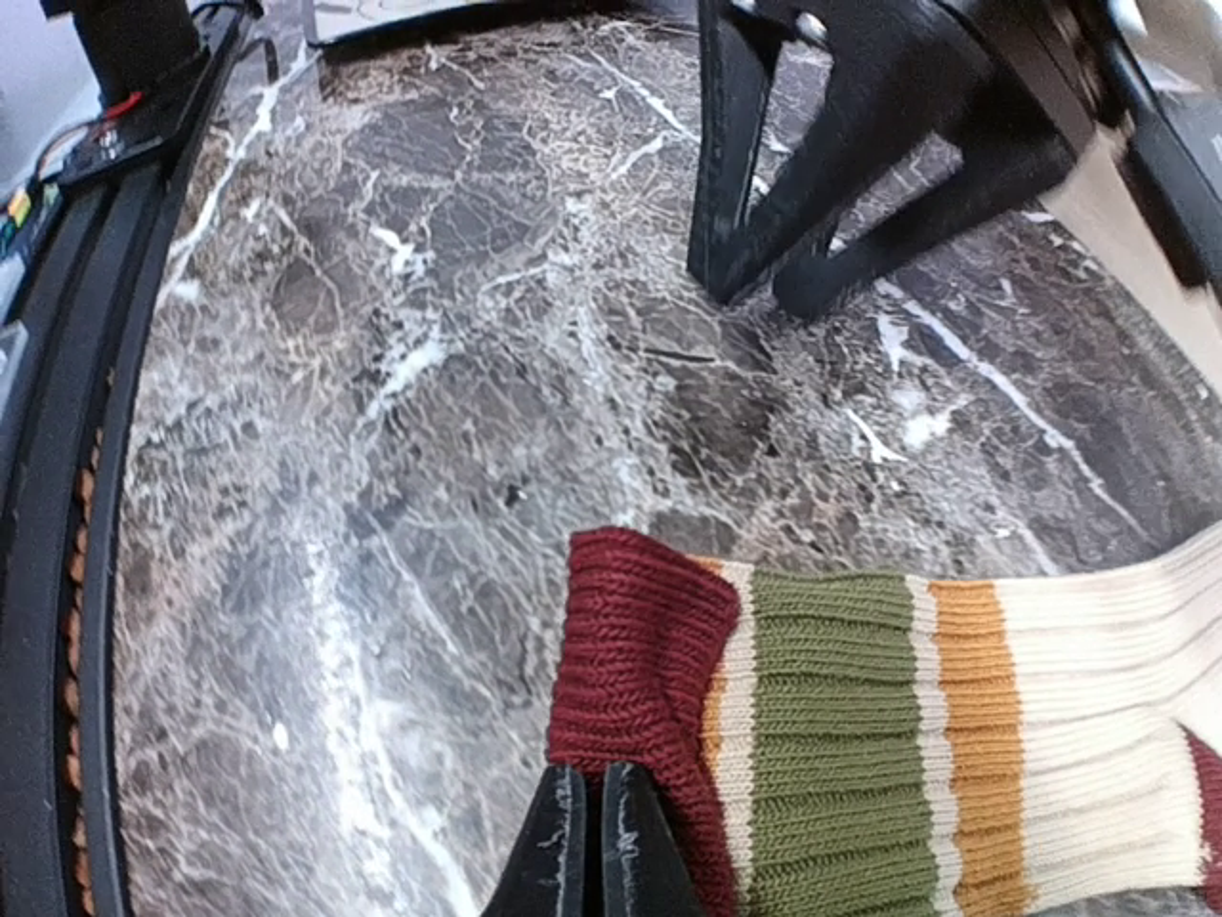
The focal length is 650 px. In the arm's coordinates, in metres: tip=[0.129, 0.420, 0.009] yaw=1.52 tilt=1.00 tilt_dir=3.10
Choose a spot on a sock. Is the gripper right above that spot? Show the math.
Sock: pixel (652, 619)
Going straight down, the gripper lands at: (595, 791)
Gap right in the image ≈ 0.010 m
Gap up in the image ≈ 0.028 m
Image right, in the arm's axes = (cos(yaw), sin(yaw)) = (cos(1.52), sin(1.52)) = (0.051, 0.999)
Image up, in the arm's axes = (-sin(yaw), cos(yaw)) = (-0.999, 0.051)
Move = gap right * image right + gap up * image up = 0.010 * (0.051, 0.999) + 0.028 * (-0.999, 0.051) = (-0.027, 0.011) m
New position = tip + move = (0.129, 0.420) + (-0.027, 0.011) = (0.102, 0.431) m
Length of the move = sqrt((-0.027)^2 + 0.011^2) = 0.029 m
Lined up (within 0.02 m)? 0.029 >= 0.02, so no
